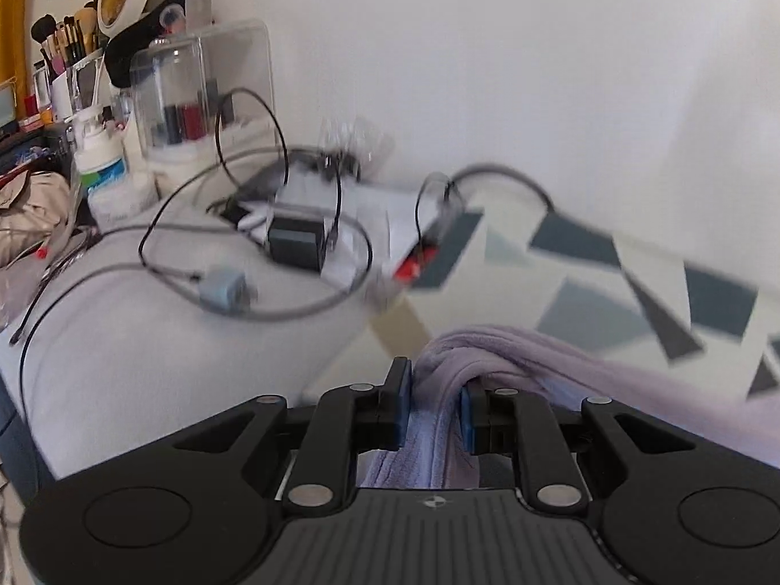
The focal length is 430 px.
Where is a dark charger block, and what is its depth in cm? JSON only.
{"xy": [296, 243], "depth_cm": 40.4}
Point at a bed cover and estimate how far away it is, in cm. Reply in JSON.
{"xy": [590, 287], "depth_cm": 39.8}
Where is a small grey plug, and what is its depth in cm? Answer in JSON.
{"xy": [225, 287], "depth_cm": 31.7}
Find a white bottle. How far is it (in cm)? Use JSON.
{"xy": [101, 159], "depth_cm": 47.3}
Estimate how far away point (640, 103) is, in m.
0.386
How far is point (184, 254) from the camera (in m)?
0.394
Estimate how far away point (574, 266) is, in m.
0.424
